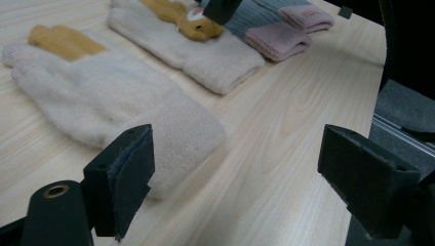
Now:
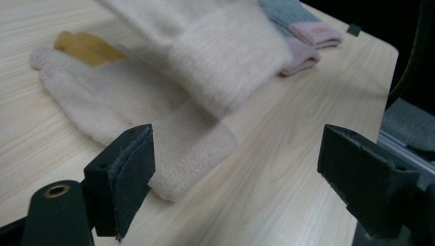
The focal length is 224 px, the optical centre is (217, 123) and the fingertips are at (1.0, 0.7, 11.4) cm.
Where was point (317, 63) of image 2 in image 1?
[308, 47]
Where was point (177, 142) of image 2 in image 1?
[162, 137]
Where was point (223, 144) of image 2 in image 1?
[210, 135]
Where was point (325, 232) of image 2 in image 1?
[321, 221]
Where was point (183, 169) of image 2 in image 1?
[168, 164]
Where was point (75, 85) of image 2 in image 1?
[51, 82]
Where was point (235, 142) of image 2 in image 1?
[224, 133]
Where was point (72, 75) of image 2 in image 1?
[47, 71]
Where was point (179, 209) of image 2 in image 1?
[167, 206]
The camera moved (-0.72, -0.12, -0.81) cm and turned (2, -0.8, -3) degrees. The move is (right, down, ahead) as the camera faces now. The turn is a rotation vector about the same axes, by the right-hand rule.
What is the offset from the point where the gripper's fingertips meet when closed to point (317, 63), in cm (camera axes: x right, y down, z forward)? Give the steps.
In image 1: (308, 47)
Lens distortion: small
With the camera's turn undone = (308, 47) rotated by (-2, 0.8, 3) degrees = (314, 60)
Parallax in x = 314 − 317 = -3 px, too small to triangulate
Depth by eye ≈ 28.9 cm
Right of the camera = (x − centre x) × depth ÷ focal length = (317 − 217) × 28.9 ÷ 224 = 12.9 cm
Down from the camera = (y − centre y) × depth ÷ focal length = (63 − 123) × 28.9 ÷ 224 = -7.7 cm
Offset = (right, down, depth) − fingertips = (12.9, -7.7, 28.9) − (1.0, 0.7, 11.4) = (11.9, -8.4, 17.5) cm
Is that point where the fingertips would close? no
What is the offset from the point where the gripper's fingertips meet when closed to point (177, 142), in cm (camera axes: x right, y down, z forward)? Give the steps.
In image 1: (162, 137)
Lens distortion: small
With the camera's turn undone = (162, 137) rotated by (-2, 0.8, 3) degrees = (164, 142)
Parallax in x = 164 − 177 = -13 px
Pixels from centre = 164 − 217 = -53 px
Depth = (focal length × move right − pixels from centre × move ahead) ÷ parallax = (224 × (-0.72) − (-53) × (-0.81)) ÷ (-13) = (-161.28 − 42.93) ÷ (-13) = -204.21 ÷ (-13) = 15.7 cm
Right of the camera = (x − centre x) × depth ÷ focal length = (177 − 217) × 15.7 ÷ 224 = -2.8 cm
Down from the camera = (y − centre y) × depth ÷ focal length = (142 − 123) × 15.7 ÷ 224 = 1.3 cm
Offset = (right, down, depth) − fingertips = (-2.8, 1.3, 15.7) − (1.0, 0.7, 11.4) = (-3.8, 0.6, 4.3) cm
Is that point where the fingertips would close? no
